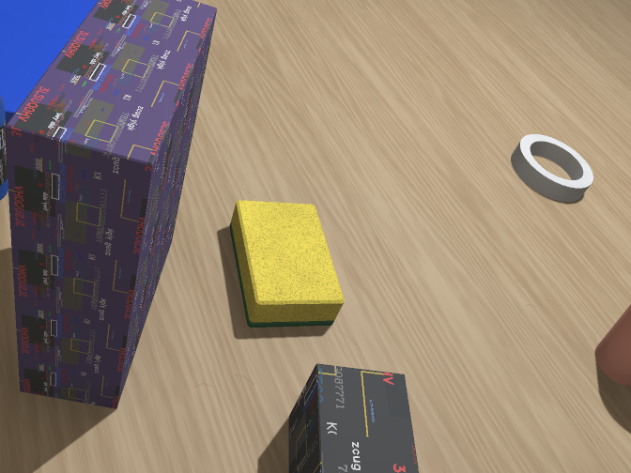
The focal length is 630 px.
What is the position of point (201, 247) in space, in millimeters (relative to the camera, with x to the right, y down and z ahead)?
(-98, 9, 548)

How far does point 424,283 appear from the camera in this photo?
595 millimetres

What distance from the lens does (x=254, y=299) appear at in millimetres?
485

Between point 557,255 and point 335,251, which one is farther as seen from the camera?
point 557,255

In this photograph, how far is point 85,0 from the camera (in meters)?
0.700

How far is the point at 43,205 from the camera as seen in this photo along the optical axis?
30.1cm

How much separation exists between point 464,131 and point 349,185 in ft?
0.765

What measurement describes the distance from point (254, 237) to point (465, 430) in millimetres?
231

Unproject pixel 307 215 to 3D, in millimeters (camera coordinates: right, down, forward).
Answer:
(-7, -19, 564)

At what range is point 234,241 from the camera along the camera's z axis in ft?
1.822

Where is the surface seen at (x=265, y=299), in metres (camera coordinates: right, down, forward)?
(-0.038, 0.049, 0.484)

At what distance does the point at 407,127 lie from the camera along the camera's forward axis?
0.781 metres

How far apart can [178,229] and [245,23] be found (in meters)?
0.397

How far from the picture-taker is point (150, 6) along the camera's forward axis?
0.371 metres

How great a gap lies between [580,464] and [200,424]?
309 millimetres

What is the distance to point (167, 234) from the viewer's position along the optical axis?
1.547ft

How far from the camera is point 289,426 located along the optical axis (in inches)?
17.69

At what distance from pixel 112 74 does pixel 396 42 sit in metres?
0.692

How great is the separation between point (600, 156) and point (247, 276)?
0.616 meters
